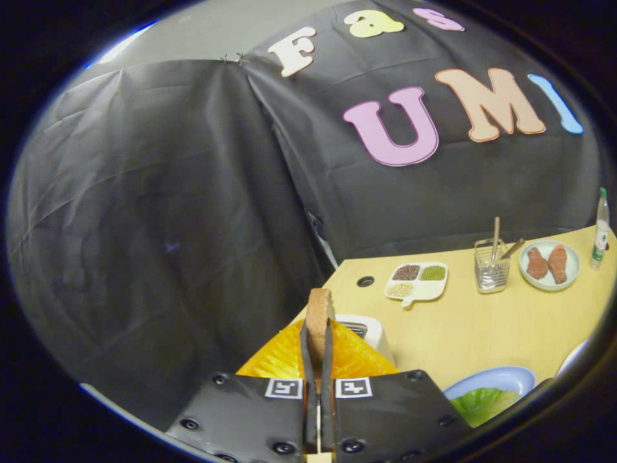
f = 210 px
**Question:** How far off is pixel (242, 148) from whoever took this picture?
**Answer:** around 29.8 inches

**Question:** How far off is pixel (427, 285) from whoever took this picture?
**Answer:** around 18.6 inches

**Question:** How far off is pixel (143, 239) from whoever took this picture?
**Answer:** around 18.2 inches

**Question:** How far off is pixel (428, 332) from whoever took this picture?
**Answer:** around 13.7 inches

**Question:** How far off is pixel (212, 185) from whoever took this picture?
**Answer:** around 25.7 inches

